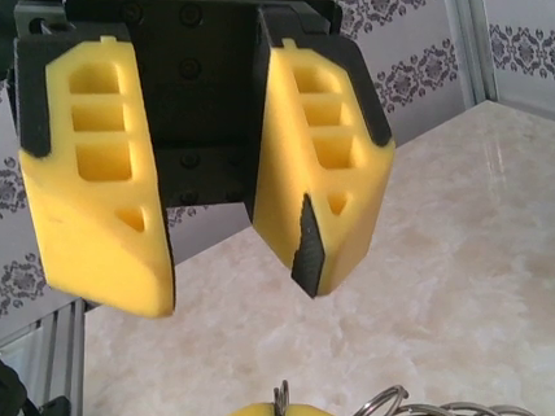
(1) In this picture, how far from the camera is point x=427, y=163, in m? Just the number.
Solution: 0.728
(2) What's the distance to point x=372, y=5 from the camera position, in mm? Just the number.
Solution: 759
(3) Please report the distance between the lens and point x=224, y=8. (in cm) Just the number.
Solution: 14.4
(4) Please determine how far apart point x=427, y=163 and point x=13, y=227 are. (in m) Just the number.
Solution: 0.592
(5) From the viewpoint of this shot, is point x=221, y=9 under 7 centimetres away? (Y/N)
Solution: N
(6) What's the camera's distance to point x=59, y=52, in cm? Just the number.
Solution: 11.9
